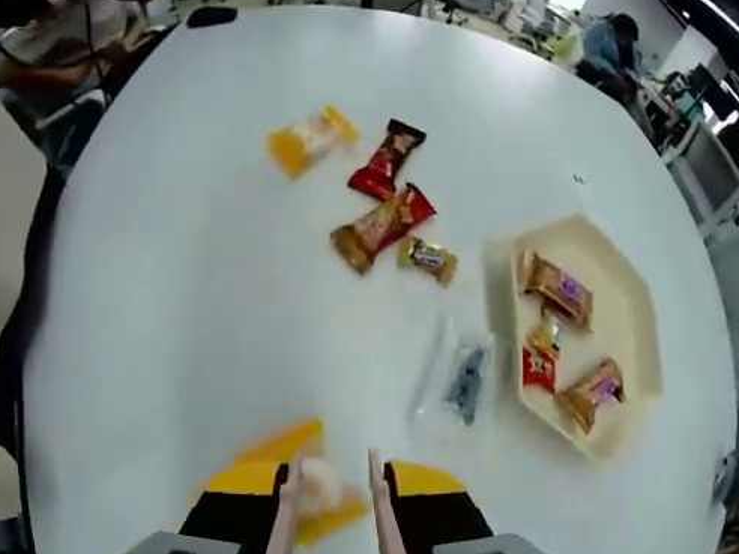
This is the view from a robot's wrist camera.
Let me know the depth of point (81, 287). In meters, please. 0.172 meters.
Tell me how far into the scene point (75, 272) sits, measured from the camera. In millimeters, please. 176 millimeters.
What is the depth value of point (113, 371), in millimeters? 155 millimeters.
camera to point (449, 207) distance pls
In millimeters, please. 259 millimeters.
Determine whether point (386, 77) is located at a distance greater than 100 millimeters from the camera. Yes.
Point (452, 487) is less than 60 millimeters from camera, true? No.
